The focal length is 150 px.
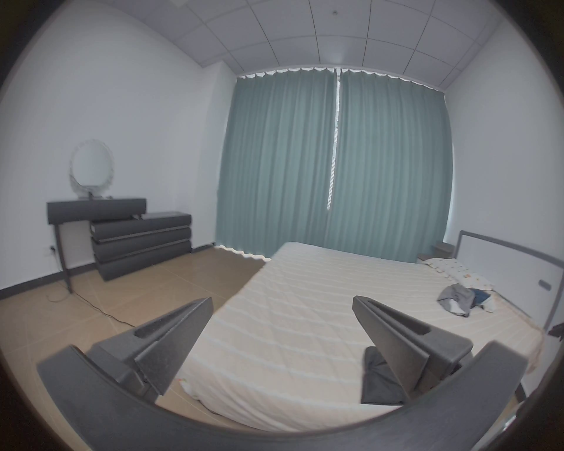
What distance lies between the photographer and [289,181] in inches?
75.43

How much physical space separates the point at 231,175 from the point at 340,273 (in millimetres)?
1925

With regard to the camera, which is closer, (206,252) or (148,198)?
(148,198)

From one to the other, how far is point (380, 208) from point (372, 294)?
127.8 cm

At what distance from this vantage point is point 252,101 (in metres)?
1.893

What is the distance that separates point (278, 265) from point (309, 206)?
1085mm

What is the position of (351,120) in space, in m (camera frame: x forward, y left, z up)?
(1.580, -0.886, 1.318)

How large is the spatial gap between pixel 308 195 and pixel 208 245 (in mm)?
1645

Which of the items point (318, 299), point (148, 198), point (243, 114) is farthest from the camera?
point (243, 114)

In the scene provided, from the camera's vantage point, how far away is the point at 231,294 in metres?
1.282

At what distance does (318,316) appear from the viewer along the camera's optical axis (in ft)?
1.801

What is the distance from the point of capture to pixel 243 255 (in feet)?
7.436

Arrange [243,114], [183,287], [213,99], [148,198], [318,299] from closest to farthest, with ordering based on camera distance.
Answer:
[318,299] → [183,287] → [148,198] → [213,99] → [243,114]

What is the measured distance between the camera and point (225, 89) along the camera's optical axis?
176.6 cm

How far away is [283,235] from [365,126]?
5.833 ft

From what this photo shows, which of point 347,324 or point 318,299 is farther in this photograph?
point 318,299

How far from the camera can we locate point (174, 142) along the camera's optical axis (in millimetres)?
1642

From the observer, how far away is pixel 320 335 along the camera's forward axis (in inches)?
17.78

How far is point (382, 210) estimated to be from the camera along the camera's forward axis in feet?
5.358

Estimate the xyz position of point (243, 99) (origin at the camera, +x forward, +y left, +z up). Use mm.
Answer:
(1923, 576, 1962)

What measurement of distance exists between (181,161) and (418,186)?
3.117 m

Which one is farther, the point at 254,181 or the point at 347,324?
the point at 254,181

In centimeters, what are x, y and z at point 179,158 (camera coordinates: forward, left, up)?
(177.7, 140.7, 92.3)
